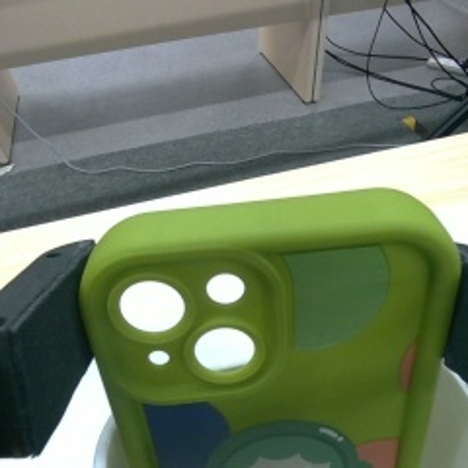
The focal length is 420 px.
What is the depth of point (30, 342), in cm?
6.5
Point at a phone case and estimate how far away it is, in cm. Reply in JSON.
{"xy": [268, 307], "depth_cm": 7.7}
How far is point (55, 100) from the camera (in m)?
1.877
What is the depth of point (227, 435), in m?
0.089
